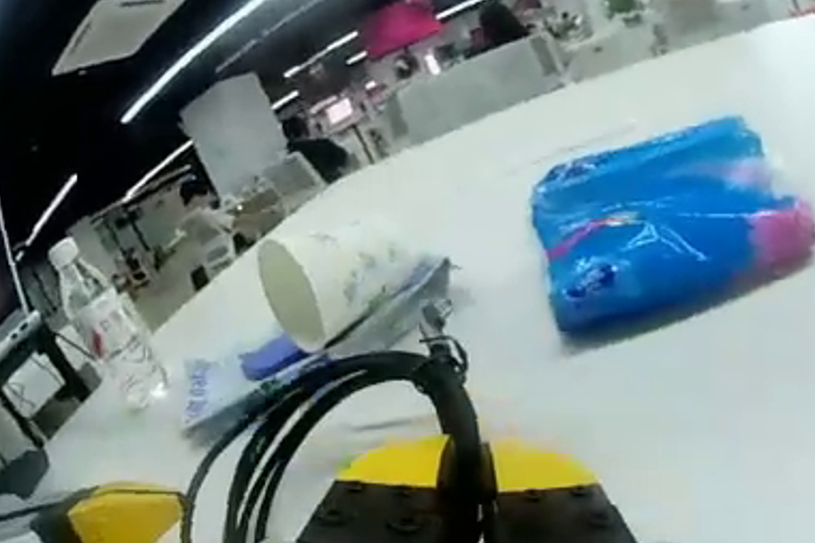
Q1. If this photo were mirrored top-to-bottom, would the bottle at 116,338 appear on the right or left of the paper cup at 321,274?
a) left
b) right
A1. a

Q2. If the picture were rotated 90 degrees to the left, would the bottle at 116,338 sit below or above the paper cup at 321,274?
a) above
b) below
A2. b

